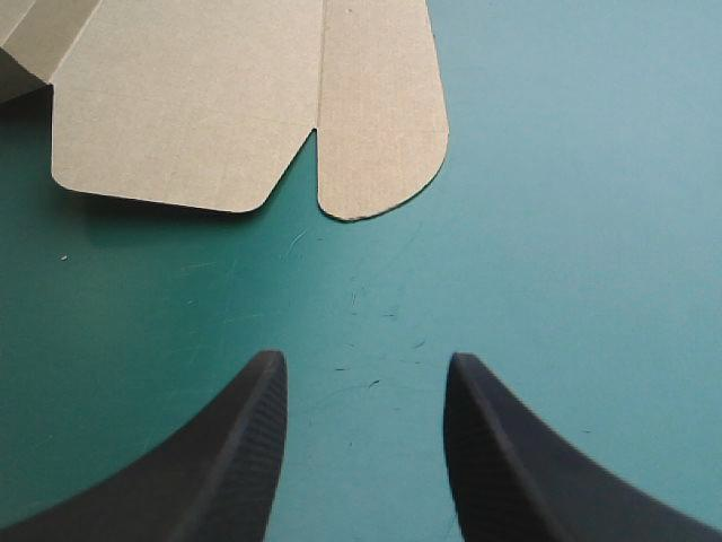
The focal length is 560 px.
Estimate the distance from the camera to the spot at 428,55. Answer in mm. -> 485 millimeters
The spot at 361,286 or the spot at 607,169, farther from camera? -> The spot at 607,169
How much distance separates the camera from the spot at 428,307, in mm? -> 312 millimeters
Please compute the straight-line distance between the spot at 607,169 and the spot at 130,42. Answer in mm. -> 377 millimeters
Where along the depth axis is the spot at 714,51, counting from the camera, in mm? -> 503 millimeters
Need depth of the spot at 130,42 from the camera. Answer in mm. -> 449 millimeters
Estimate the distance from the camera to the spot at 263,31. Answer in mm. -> 490 millimeters
